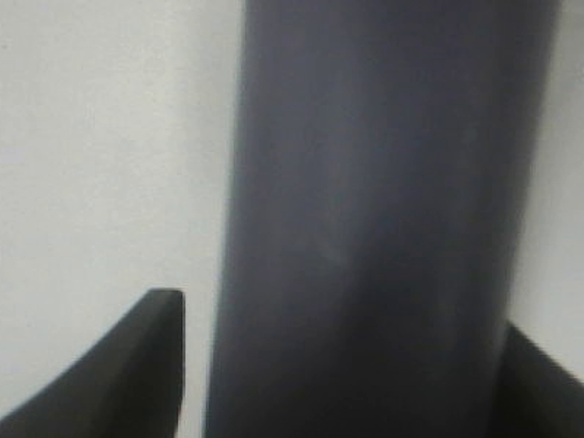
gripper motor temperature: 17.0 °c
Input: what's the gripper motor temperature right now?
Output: the gripper motor is at 17.0 °c.
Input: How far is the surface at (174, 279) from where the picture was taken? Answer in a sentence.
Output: The distance between the camera and the surface at (174, 279) comes out to 20 cm.
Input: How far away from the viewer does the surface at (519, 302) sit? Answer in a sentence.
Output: Seen from the camera, the surface at (519, 302) lies at a depth of 19 cm.
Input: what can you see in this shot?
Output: there's a big dark upright shape, a pale grey surface behind it, and dark gripper tips in the bottom corners.
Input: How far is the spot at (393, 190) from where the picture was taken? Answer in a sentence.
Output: Seen from the camera, the spot at (393, 190) lies at a depth of 9 cm.
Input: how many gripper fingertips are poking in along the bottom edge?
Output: two
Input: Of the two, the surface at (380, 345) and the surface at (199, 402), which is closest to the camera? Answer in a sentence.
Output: For the surface at (380, 345) versus the surface at (199, 402), closer to the camera is the surface at (380, 345).
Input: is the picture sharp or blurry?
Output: it's pretty blurry, with soft edges all over.
